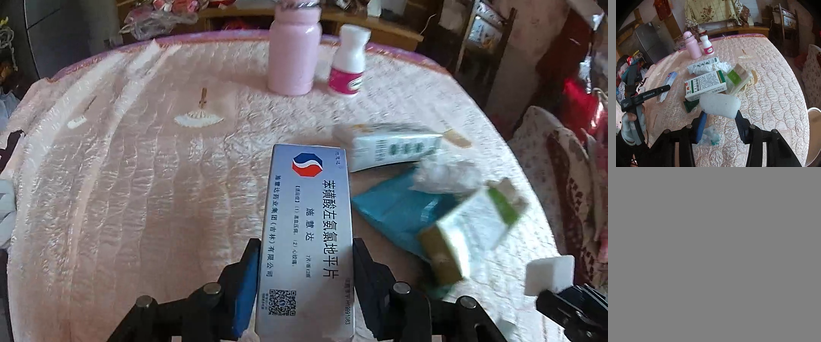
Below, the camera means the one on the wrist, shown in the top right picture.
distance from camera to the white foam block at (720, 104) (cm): 10
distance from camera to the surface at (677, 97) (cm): 26
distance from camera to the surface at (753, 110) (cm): 16
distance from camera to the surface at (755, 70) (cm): 24
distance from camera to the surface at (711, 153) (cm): 13
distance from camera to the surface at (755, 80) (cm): 20
